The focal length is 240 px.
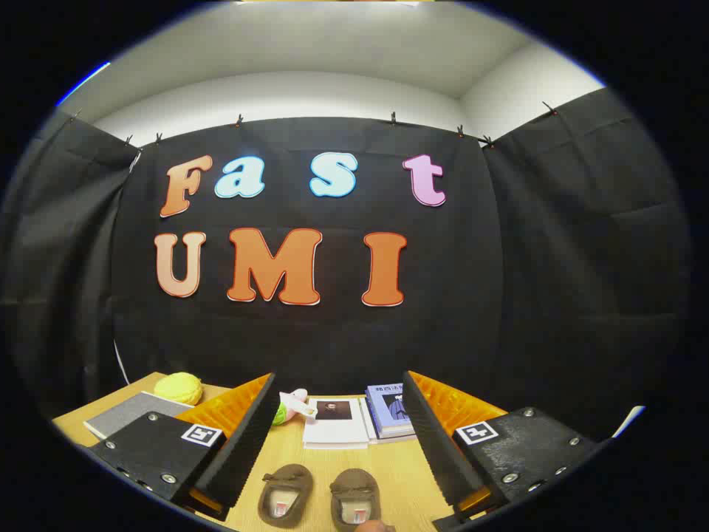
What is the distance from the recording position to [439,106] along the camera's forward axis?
1.124 meters

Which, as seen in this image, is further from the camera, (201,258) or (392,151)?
(392,151)

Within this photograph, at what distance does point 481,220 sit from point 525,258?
10.72 inches

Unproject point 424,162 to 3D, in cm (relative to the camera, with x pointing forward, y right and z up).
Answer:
(96.6, 31.7, 53.5)

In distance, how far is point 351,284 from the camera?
2.896 feet

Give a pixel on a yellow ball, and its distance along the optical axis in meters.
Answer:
(178, 387), 0.495 meters

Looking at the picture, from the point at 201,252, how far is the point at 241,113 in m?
0.938

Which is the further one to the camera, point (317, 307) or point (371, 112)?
point (371, 112)

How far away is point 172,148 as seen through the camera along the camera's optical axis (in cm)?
89.0

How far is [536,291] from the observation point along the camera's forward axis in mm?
764

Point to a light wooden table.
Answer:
(320, 462)

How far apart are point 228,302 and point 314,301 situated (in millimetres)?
341

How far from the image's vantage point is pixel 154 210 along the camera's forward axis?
84.7 centimetres

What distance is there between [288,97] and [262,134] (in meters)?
0.411

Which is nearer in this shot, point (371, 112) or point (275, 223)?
point (275, 223)

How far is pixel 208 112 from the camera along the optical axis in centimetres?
96.6

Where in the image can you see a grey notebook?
(133, 414)

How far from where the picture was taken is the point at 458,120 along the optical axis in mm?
1123

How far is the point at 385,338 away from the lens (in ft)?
2.868

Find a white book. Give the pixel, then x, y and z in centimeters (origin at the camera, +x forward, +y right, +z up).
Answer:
(336,423), at (52.4, -4.3, -48.7)

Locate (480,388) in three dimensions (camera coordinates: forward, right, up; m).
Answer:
(0.870, 0.592, -0.634)
